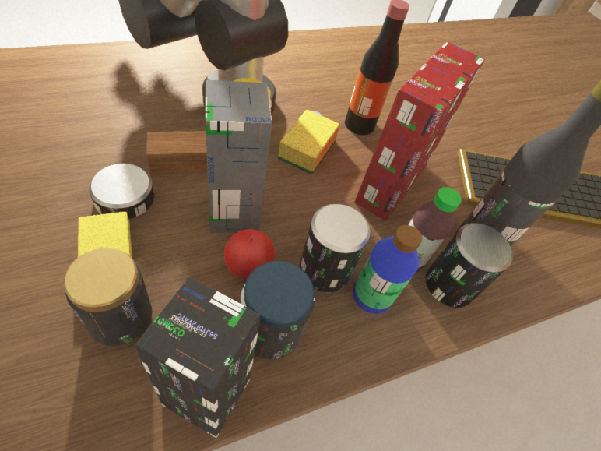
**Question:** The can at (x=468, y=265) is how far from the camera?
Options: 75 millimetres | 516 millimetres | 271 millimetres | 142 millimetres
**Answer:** 516 millimetres

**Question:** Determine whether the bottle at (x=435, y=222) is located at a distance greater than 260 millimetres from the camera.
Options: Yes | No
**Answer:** Yes

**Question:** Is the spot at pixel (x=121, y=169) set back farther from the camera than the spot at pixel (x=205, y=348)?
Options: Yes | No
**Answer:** Yes

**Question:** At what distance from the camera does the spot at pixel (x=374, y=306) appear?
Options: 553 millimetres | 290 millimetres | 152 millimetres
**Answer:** 553 millimetres

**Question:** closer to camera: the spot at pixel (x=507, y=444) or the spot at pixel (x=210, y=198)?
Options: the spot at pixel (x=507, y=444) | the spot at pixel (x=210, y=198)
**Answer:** the spot at pixel (x=210, y=198)

